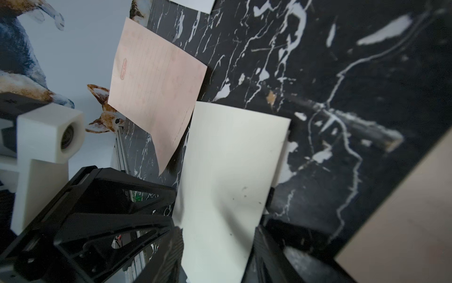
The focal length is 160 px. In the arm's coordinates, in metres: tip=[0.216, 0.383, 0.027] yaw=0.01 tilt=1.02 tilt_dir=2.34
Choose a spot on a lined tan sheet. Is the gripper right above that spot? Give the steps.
Lined tan sheet: pixel (157, 76)
Going straight down, the gripper lands at: (239, 227)
Offset right in the image ≈ -0.143 m
Offset up in the image ≈ 0.168 m
Image right, in the arm's axes = (cos(yaw), sin(yaw)) = (cos(0.01), sin(0.01)) = (1.000, 0.010)
Image up, in the arm's axes = (-sin(yaw), cos(yaw)) = (-0.010, 1.000)
Move = offset right × image right + offset up × image up = -0.143 × (1.000, 0.010) + 0.168 × (-0.010, 1.000) = (-0.145, 0.167) m
Target = tip + move = (0.216, 0.383) + (-0.145, 0.167) = (0.071, 0.550) m
Distance to move = √((-0.145)² + 0.167²) = 0.221 m
Lined up (within 0.02 m)? 0.221 ≥ 0.02, so no
